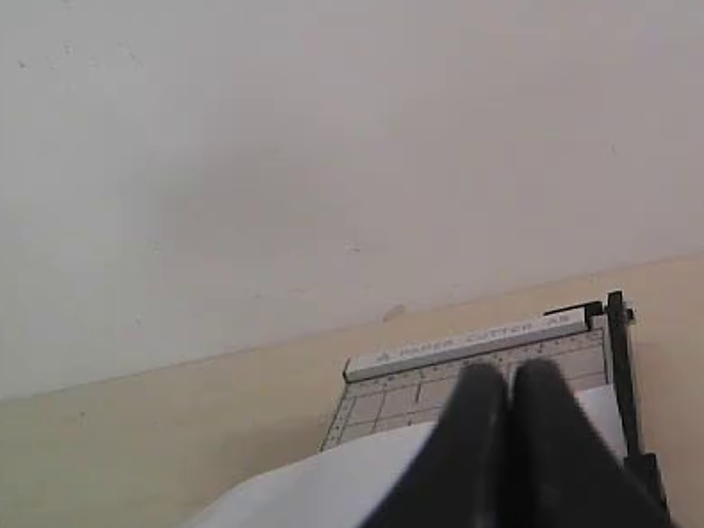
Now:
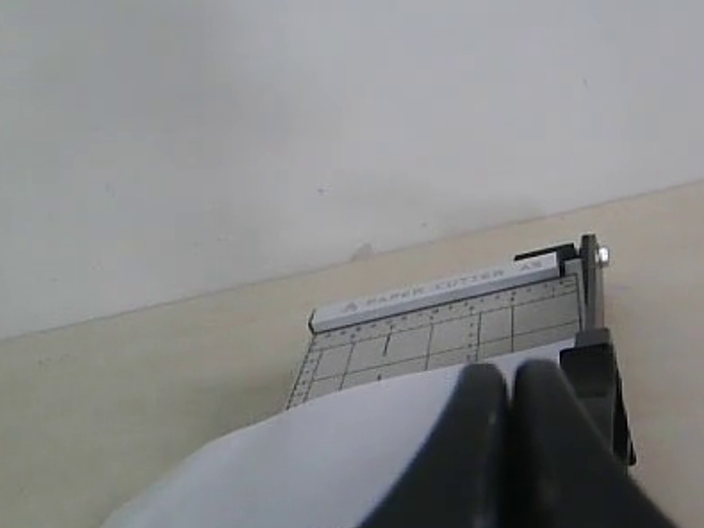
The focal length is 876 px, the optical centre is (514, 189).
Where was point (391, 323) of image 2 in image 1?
[422, 373]
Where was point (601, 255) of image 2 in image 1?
[627, 312]
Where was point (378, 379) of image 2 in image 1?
[409, 424]
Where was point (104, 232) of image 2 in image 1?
[150, 287]
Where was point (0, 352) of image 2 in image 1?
[44, 403]
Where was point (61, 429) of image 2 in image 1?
[100, 474]
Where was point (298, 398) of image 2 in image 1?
[331, 442]
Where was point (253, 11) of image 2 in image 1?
[303, 77]
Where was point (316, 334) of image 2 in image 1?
[349, 383]
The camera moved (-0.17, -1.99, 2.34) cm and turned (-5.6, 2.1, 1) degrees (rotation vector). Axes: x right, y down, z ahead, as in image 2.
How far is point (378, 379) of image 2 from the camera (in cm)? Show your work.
Match in image 1: (409, 424)
Lens distortion: small
Corrected for the turn = (409, 424) rotated by (5.6, -2.1, -1) degrees = (382, 337)
Disparity in y = 337 - 379 = -42 px
Pixels from centre = 337 - 189 = 148 px
Depth = (focal length * move down - pixels from centre * move ahead) / disparity = (876 * (-1.99) - 148 * 2.34) / (-42) = (-1743.24 - 346.32) / (-42) = -2089.56 / (-42) = 49.8 cm
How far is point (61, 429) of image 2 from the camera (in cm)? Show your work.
Match in image 1: (100, 474)
Lens distortion: small
Corrected for the turn = (100, 474) rotated by (5.6, -2.1, -1) degrees = (76, 393)
Disparity in y = 393 - 429 = -36 px
Pixels from centre = 393 - 189 = 204 px
Depth = (focal length * move down - pixels from centre * move ahead) / disparity = (876 * (-1.99) - 204 * 2.34) / (-36) = (-1743.24 - 477.36) / (-36) = -2220.6 / (-36) = 61.7 cm
